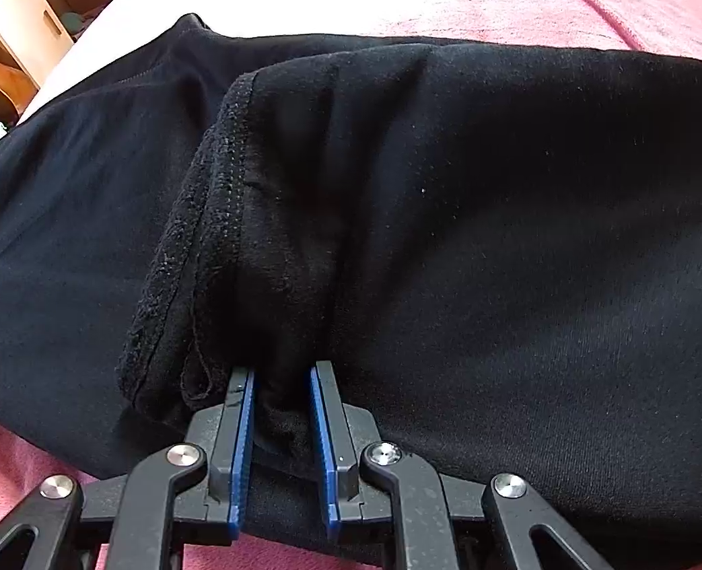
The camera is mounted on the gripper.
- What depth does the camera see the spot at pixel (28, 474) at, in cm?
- 12.9 centimetres from the camera.
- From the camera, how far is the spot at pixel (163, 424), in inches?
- It's about 4.6 inches away.
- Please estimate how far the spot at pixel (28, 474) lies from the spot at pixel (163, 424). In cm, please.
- 9.3 centimetres or so.
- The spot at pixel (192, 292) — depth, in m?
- Estimated at 0.105 metres.
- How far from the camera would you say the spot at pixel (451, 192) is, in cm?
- Estimated at 11.3 centimetres.
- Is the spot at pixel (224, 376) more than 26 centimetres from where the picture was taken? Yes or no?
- no
